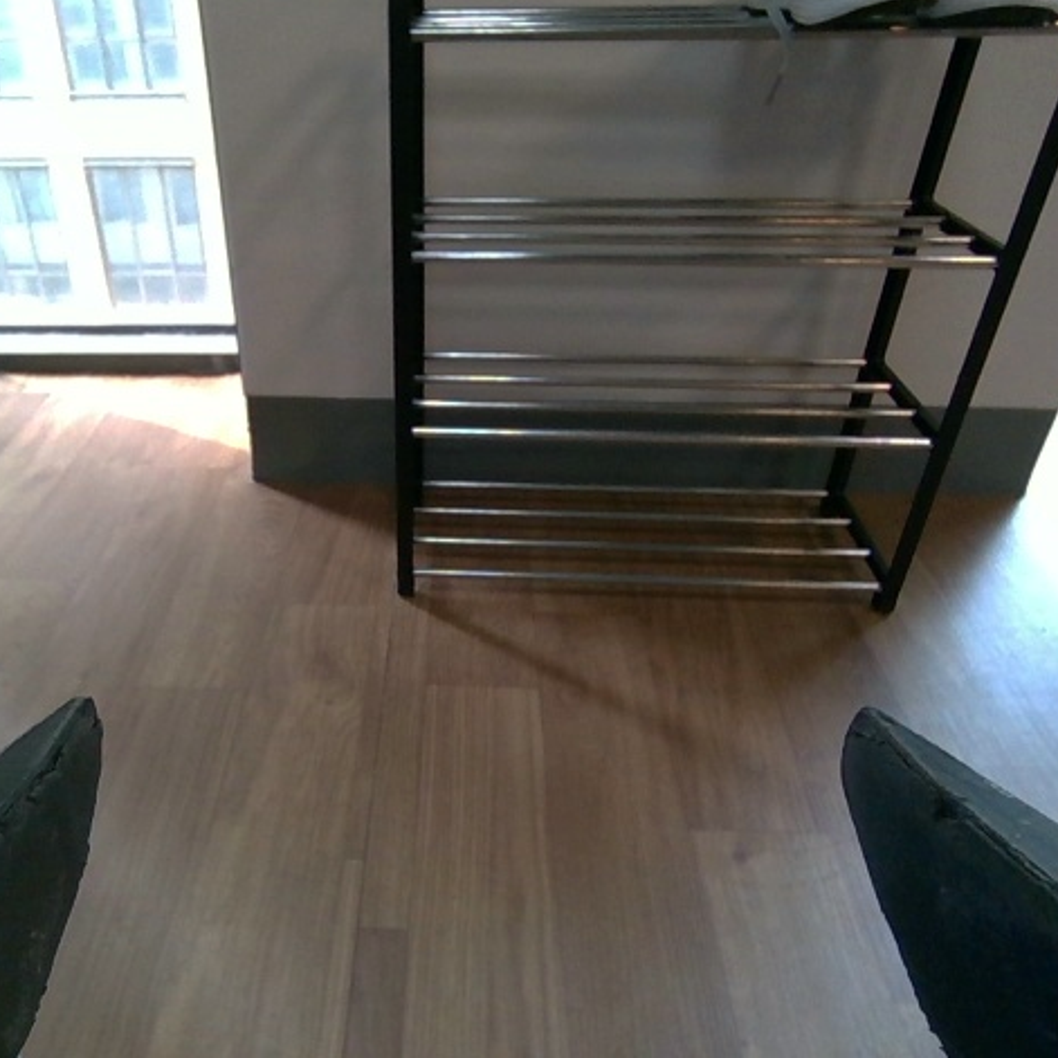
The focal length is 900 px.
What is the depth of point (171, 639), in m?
0.885
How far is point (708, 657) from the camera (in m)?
0.849
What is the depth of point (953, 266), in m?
0.745
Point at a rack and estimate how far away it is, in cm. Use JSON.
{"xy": [901, 236], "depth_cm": 85.2}
